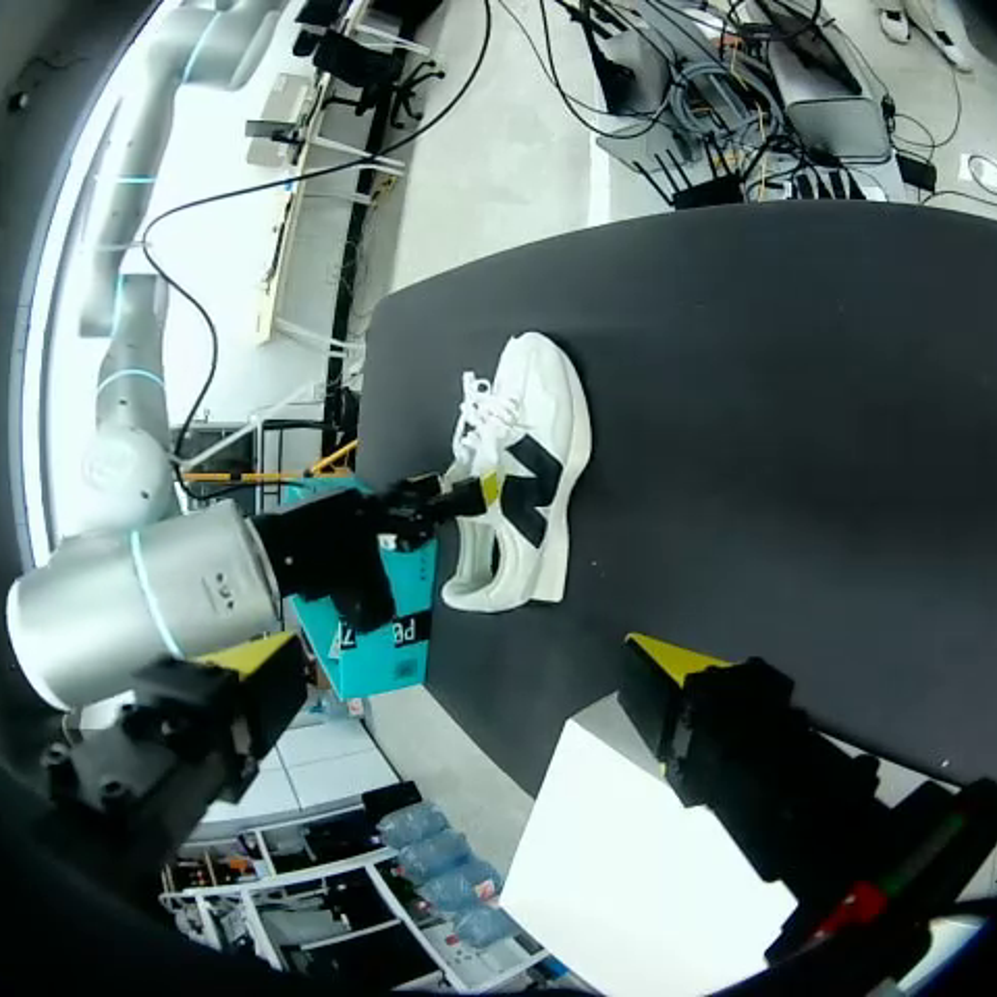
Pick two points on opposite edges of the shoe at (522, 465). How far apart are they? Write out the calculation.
Physical size ~ 27.7 cm
Endpoints: (508, 608), (536, 334)
Size in pixels = sqrt((536 - 508)**2 + (608 - 334)**2) = 275 px
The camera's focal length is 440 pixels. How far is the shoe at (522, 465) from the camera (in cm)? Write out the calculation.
Distance from the camera = focal length * physical size / size in pixels = 440 * 27.7 / 275 = 44.3 cm
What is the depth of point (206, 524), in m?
0.238
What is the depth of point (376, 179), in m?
2.981
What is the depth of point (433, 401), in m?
0.677
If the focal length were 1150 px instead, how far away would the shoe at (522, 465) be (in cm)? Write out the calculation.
Distance from the camera = focal length * physical size / size in pixels = 1150 * 27.7 / 275 = 115.8 cm
